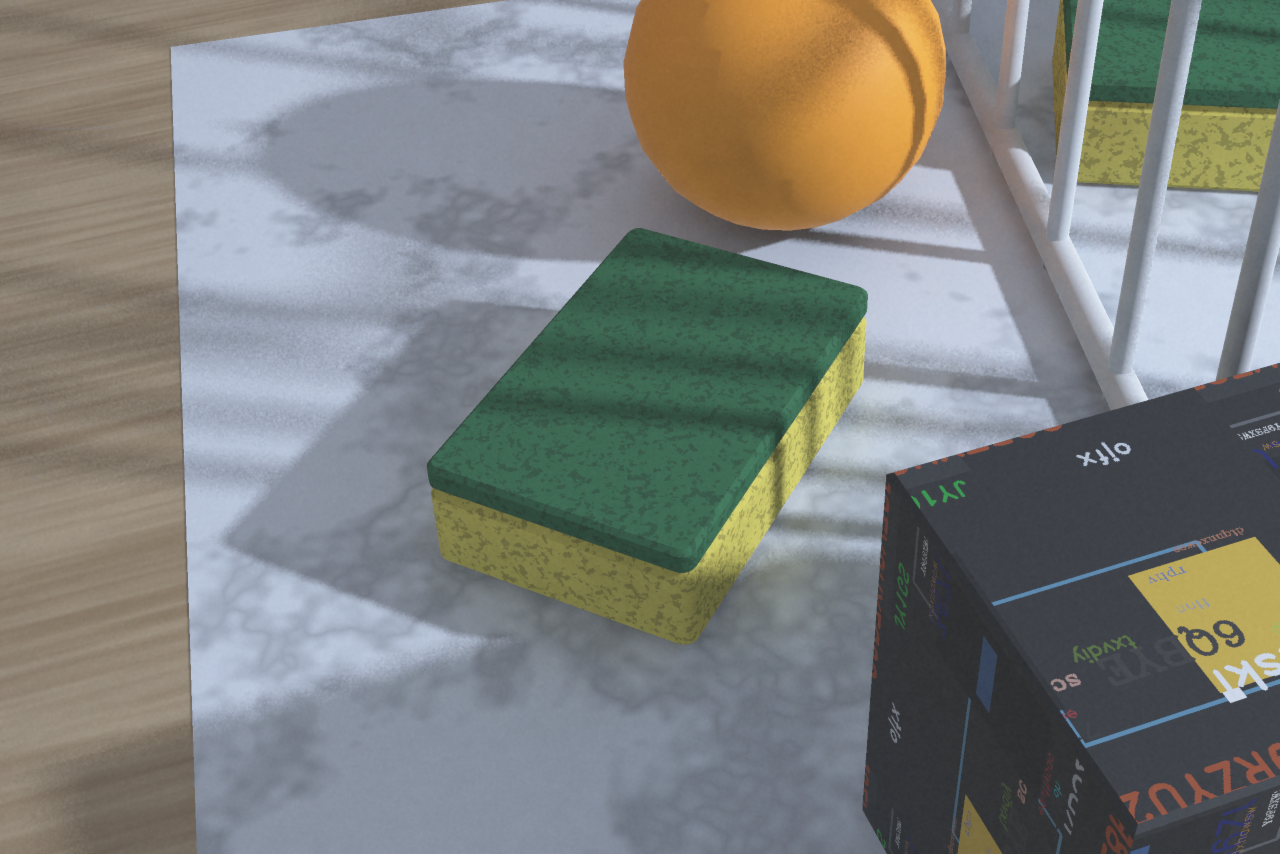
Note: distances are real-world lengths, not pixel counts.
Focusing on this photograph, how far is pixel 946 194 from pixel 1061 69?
0.046 metres

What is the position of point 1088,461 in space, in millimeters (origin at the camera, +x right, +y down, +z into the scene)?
(63, 5, 251)

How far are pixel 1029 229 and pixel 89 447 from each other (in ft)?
0.722

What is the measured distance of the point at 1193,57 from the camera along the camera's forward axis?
0.428 m

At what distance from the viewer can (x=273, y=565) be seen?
355mm

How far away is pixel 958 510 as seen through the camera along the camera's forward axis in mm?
245

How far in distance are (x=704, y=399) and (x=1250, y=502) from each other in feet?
0.414

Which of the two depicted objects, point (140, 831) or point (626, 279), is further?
point (626, 279)

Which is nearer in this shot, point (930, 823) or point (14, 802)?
point (930, 823)

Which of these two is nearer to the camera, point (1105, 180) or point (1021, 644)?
point (1021, 644)

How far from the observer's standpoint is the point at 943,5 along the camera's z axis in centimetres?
49.5

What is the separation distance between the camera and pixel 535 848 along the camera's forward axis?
0.302m

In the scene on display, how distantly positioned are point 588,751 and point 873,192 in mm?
158

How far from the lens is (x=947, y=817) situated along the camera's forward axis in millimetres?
264

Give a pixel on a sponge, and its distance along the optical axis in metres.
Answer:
[651, 432], 0.340 metres

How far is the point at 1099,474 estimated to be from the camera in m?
0.249

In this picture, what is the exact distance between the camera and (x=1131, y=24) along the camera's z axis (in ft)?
1.448

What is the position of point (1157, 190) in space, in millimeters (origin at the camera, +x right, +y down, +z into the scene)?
(100, -46, 344)
